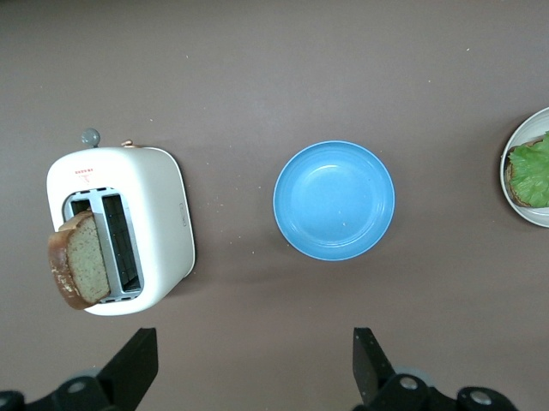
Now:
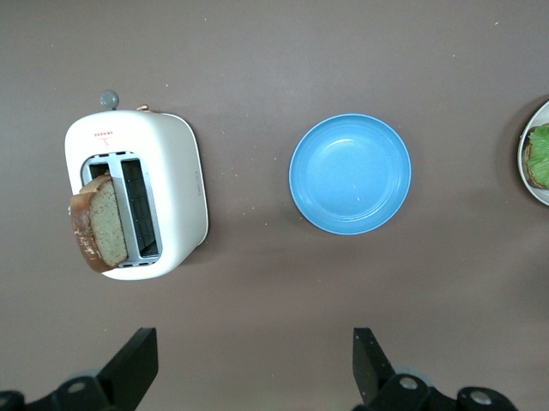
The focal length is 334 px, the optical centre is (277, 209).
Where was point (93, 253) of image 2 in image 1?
[71, 290]
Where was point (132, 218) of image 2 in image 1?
[114, 253]
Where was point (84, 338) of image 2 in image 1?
[72, 376]
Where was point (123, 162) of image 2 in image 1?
[104, 197]
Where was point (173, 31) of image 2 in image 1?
[156, 68]
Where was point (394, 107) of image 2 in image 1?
[374, 132]
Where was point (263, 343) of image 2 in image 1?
[256, 375]
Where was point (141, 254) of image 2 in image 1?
[124, 289]
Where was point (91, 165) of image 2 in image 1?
[73, 202]
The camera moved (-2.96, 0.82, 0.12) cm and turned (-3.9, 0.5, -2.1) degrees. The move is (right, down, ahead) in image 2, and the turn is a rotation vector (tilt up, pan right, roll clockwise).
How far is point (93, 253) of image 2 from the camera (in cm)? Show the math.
Match in image 1: (71, 290)
Lens distortion: small
Corrected for the turn = (71, 290) rotated by (3.9, -0.5, 2.1) degrees = (67, 259)
Shift in x = 67 - 93 = -26 px
Pixels from centre = 67 - 277 = -210 px
Depth = (focal length * move right - pixels from centre * move ahead) / shift = (334 * (-2.96) - (-210) * 0.12) / (-26) = (-988.64 - (-25.2)) / (-26) = -963.44 / (-26) = 37.1 cm
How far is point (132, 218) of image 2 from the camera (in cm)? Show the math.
Match in image 1: (114, 253)
Lens distortion: small
Corrected for the turn = (114, 253) rotated by (3.9, -0.5, 2.1) degrees = (110, 224)
Shift in x = 110 - 132 = -22 px
Pixels from centre = 110 - 277 = -167 px
Depth = (focal length * move right - pixels from centre * move ahead) / shift = (334 * (-2.96) - (-167) * 0.12) / (-22) = (-988.64 - (-20.04)) / (-22) = -968.6 / (-22) = 44.0 cm
